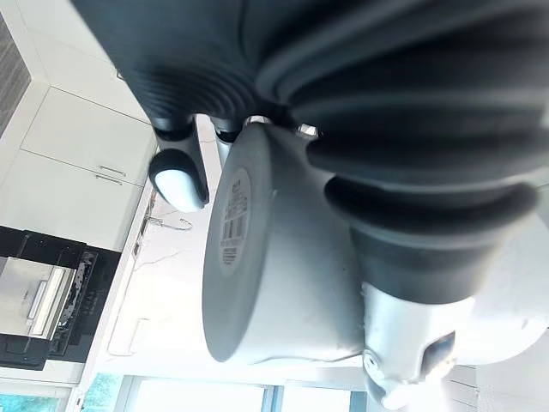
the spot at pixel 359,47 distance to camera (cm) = 5.0
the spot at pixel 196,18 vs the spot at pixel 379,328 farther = spot at pixel 379,328
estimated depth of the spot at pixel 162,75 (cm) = 7.3
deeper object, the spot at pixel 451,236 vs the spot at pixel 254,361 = spot at pixel 254,361
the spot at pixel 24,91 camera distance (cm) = 133.4
